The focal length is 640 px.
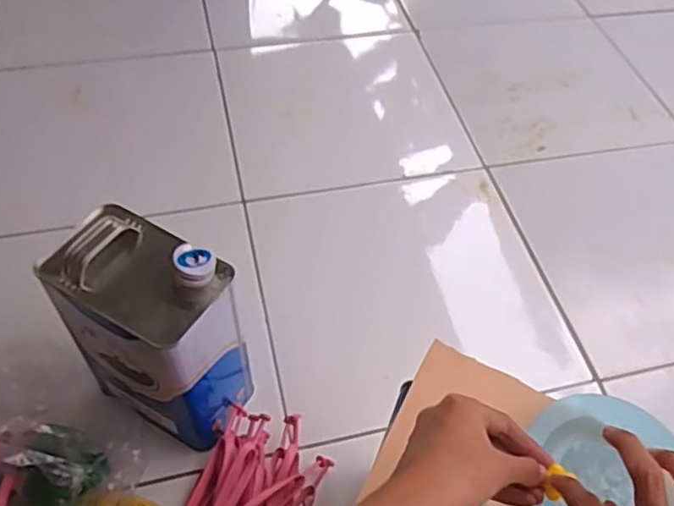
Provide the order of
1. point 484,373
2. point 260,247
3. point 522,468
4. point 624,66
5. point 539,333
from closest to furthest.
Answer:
point 522,468 < point 484,373 < point 539,333 < point 260,247 < point 624,66

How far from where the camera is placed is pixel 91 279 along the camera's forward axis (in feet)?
1.966

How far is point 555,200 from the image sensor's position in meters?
0.991

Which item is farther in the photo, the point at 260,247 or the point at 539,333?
the point at 260,247

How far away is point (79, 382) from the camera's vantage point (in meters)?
0.741

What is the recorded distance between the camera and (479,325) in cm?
84.2

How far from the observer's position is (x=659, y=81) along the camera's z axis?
1.177m

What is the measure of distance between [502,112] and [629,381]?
507mm

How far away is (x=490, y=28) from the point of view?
4.030 feet

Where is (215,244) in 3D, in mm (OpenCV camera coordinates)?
(-166, -11, 880)

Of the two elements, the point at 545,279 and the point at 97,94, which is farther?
the point at 97,94

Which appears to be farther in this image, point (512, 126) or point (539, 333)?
point (512, 126)

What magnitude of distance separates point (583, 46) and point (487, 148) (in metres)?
0.330

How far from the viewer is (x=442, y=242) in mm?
931

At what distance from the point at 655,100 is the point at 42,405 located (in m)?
1.075

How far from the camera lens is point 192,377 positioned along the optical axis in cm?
60.4

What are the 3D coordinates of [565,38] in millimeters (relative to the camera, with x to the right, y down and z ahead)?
(436, -409, 1198)

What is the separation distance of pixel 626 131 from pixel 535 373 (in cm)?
52.2

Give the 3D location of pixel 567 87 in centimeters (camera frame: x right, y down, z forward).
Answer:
(40.9, -29.3, 111.2)

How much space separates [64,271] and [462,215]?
575mm

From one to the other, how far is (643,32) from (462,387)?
3.450 feet

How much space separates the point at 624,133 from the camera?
107.0 centimetres

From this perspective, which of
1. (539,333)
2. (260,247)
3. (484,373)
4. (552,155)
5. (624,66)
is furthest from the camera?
(624,66)
